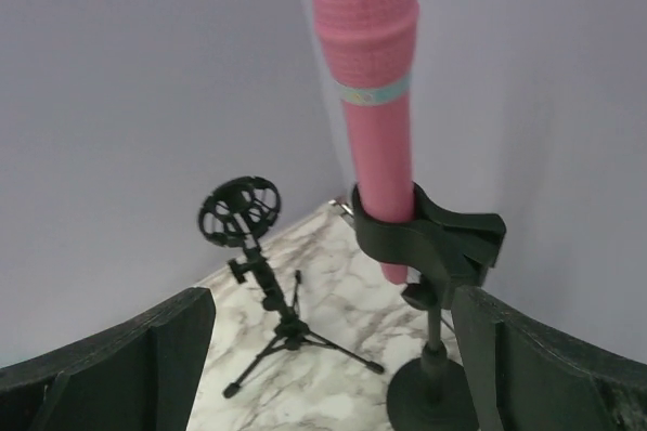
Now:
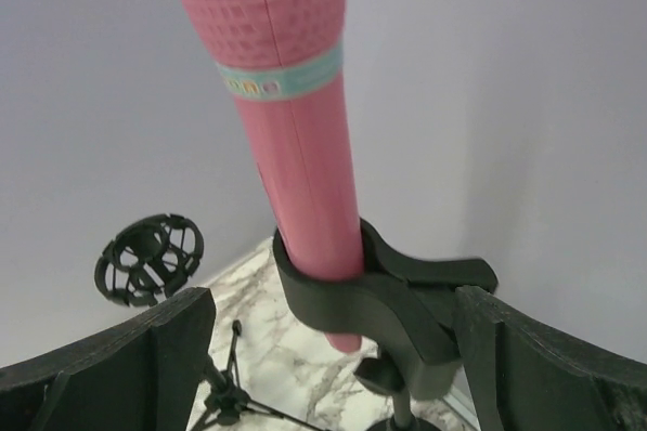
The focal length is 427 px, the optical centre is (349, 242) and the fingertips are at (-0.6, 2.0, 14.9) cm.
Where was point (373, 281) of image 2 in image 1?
[419, 224]
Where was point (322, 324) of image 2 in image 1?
[380, 255]
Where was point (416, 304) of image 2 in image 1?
[449, 241]
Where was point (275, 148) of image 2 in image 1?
[366, 135]
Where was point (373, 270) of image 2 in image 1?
[420, 217]
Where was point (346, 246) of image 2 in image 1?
[402, 201]
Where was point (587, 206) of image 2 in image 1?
[594, 183]
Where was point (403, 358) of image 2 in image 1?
[437, 281]
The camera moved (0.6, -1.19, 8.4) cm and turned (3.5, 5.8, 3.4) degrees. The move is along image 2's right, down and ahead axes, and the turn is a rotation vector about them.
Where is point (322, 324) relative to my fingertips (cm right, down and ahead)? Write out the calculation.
Same point in image 1: (380, 255)
Lens distortion: small
With the camera's turn undone = (380, 255) rotated by (-3.5, -5.8, -3.4) degrees = (338, 281)
Parallax in y = 281 - 324 = -43 px
Pixels from centre = 281 - 242 = 39 px
Depth = (focal length * move down - pixels from centre * move ahead) / parallax = (427 * (-1.19) - 39 * 8.4) / (-43) = (-508.13 - 327.6) / (-43) = -835.73 / (-43) = 19.4 cm
Right of the camera = (x - centre x) * depth / focal length = (322 - 349) * 19.4 / 427 = -1.2 cm
Down from the camera = (y - centre y) * depth / focal length = (324 - 242) * 19.4 / 427 = 3.7 cm
From the fingertips = (right, down, depth) - fingertips = (-1.2, 3.7, 19.4) - (-0.6, 2.0, 14.9) = (-0.6, 1.7, 4.5) cm
Would the fingertips close on that exact spot? no
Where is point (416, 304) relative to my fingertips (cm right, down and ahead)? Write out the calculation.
Same point in image 1: (449, 241)
Lens distortion: small
With the camera's turn undone = (449, 241) rotated by (-3.5, -5.8, -3.4) degrees = (405, 262)
Parallax in y = 262 - 304 = -42 px
Pixels from centre = 262 - 242 = 20 px
Depth = (focal length * move down - pixels from centre * move ahead) / parallax = (427 * (-1.19) - 20 * 8.4) / (-42) = (-508.13 - 168) / (-42) = -676.13 / (-42) = 16.1 cm
Right of the camera = (x - centre x) * depth / focal length = (416 - 349) * 16.1 / 427 = 2.5 cm
Down from the camera = (y - centre y) * depth / focal length = (304 - 242) * 16.1 / 427 = 2.3 cm
From the fingertips = (right, down, depth) - fingertips = (2.5, 2.3, 16.1) - (-0.6, 2.0, 14.9) = (3.1, 0.3, 1.2) cm
Would the fingertips close on that exact spot? maybe
